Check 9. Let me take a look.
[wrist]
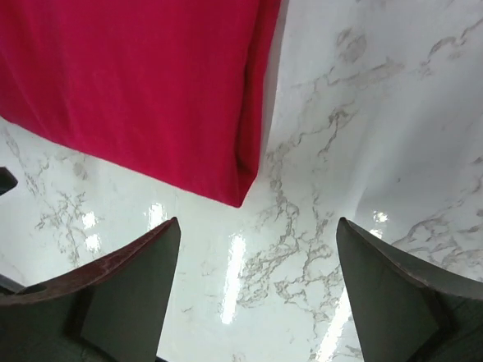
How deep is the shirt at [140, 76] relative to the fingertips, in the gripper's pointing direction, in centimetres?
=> 6.7 cm from the fingertips.
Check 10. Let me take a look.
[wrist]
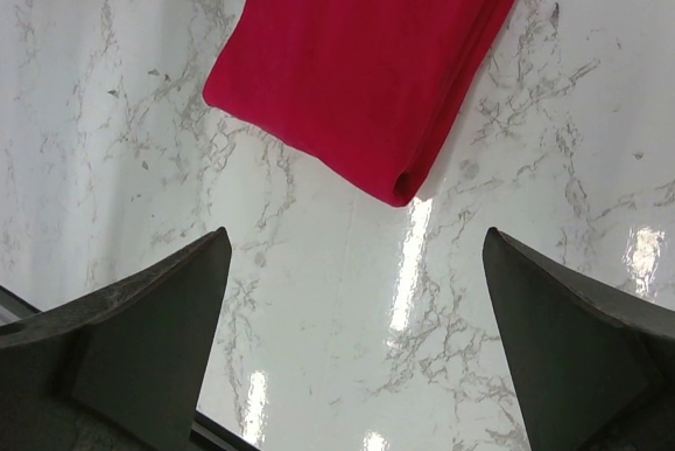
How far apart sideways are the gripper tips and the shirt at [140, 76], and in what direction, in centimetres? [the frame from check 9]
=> About 5.9 cm to the left, I think.
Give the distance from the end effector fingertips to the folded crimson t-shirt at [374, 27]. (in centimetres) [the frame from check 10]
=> That's about 18.5 cm.
